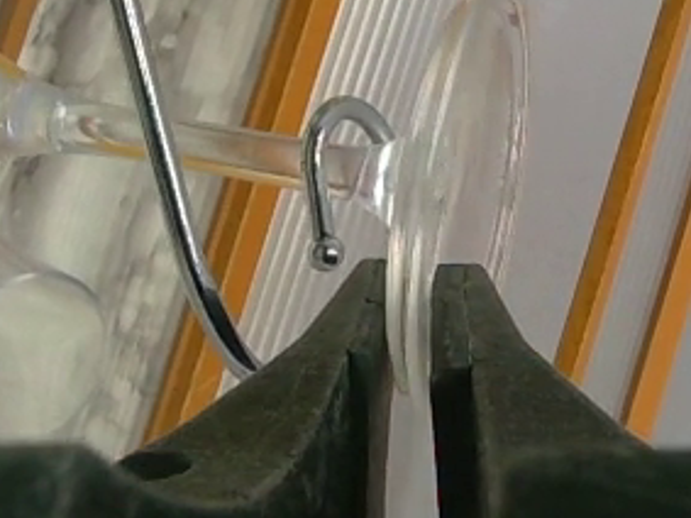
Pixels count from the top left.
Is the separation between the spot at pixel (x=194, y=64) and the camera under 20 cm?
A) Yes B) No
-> B
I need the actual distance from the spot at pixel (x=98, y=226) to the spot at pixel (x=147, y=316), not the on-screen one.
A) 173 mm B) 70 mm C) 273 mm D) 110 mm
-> B
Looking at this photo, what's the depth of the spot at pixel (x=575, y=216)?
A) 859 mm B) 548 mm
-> B
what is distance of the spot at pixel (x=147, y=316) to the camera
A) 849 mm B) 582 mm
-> B
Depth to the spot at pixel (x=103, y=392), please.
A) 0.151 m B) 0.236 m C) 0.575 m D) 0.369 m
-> C
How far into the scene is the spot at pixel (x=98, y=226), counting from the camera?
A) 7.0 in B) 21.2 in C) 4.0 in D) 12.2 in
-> B
